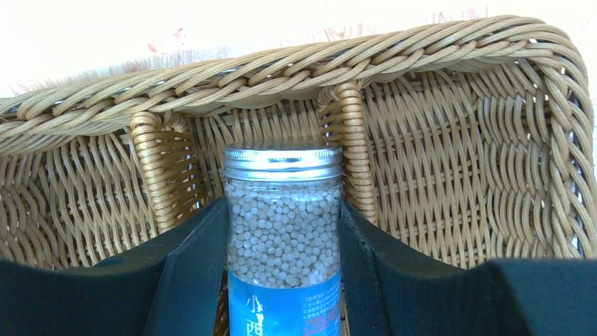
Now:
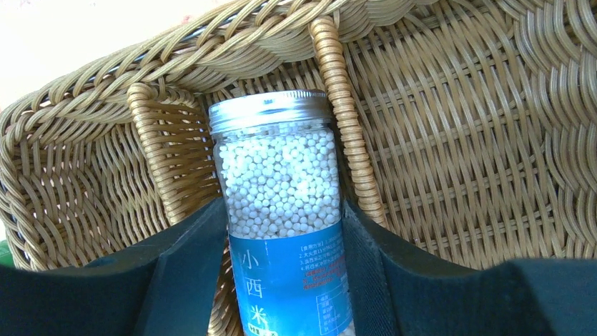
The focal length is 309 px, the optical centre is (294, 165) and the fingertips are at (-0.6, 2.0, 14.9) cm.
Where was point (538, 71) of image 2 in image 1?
[491, 141]
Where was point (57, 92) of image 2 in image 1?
[34, 107]
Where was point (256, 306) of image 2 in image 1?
out of view
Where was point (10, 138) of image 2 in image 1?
out of view
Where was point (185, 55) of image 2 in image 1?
[205, 92]
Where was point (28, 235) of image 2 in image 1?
out of view
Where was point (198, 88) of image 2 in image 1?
[193, 113]
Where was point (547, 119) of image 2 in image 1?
[492, 180]
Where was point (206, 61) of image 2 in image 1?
[228, 100]
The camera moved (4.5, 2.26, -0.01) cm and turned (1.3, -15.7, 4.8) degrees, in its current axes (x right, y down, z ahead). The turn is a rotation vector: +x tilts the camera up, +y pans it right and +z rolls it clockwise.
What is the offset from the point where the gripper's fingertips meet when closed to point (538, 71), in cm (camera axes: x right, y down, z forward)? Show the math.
Match in image 1: (491, 141)
Lens distortion: small
Corrected for the turn = (491, 141) rotated by (-1.3, 15.7, -4.8) degrees = (635, 118)
Parallax in x = 635 - 538 = 97 px
Pixels from centre = 635 - 294 = 341 px
Depth = (focal length * move right - pixels from centre * move ahead) / parallax = (309 * 4.5 - 341 * (-0.01)) / 97 = (1390.5 - (-3.41)) / 97 = 1393.91 / 97 = 14.4 cm
Right of the camera = (x - centre x) * depth / focal length = (538 - 294) * 14.4 / 309 = 11.4 cm
Down from the camera = (y - centre y) * depth / focal length = (71 - 165) * 14.4 / 309 = -4.4 cm
From the fingertips = (right, down, depth) - fingertips = (11.4, -4.4, 14.4) - (-0.6, 2.0, 14.9) = (12.0, -6.4, -0.5) cm
Between the fingers? no
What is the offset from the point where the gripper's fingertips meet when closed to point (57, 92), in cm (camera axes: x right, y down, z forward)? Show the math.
Match in image 1: (34, 107)
Lens distortion: small
Corrected for the turn = (34, 107) rotated by (-1.3, 15.7, -4.8) degrees = (152, 138)
Parallax in x = 152 - 57 = 95 px
Pixels from centre = 152 - 294 = -142 px
Depth = (focal length * move right - pixels from centre * move ahead) / parallax = (309 * 4.5 - (-142) * (-0.01)) / 95 = (1390.5 - 1.42) / 95 = 1389.08 / 95 = 14.6 cm
Right of the camera: about -11.4 cm
Down from the camera: about -3.5 cm
From the fingertips = (right, down, depth) - fingertips = (-11.4, -3.5, 14.6) - (-0.6, 2.0, 14.9) = (-10.8, -5.5, -0.3) cm
Between the fingers? no
